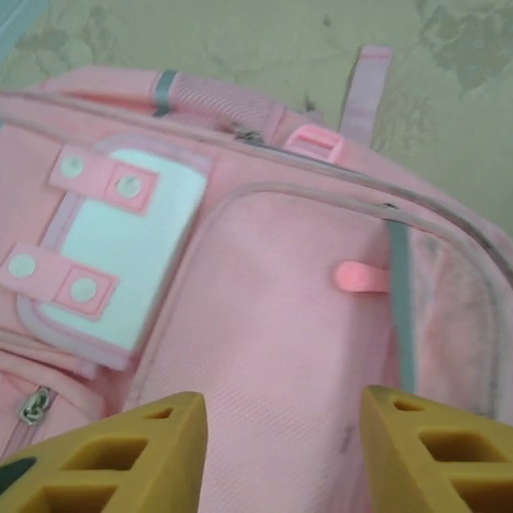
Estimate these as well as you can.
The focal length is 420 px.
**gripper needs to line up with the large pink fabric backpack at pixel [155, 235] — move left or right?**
left

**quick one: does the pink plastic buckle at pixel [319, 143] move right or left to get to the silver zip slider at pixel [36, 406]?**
left

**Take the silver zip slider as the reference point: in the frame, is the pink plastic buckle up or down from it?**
up

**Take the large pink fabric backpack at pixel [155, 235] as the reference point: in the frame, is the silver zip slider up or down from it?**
down

